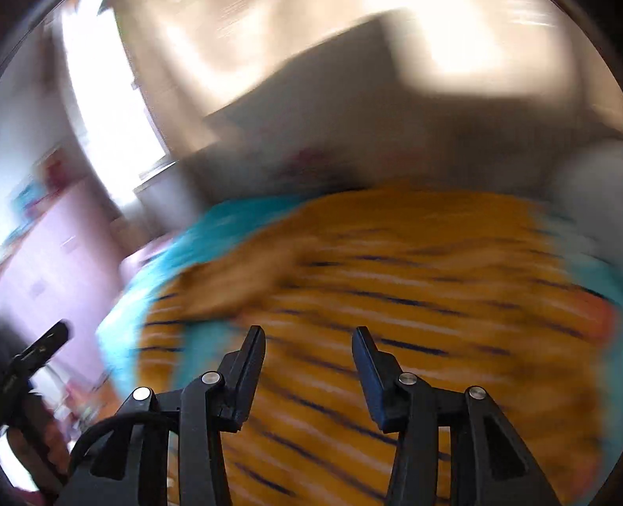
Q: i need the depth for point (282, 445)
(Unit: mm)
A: Around 131 mm.
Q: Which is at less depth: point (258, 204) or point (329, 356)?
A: Point (329, 356).
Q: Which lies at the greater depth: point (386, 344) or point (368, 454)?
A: Point (386, 344).
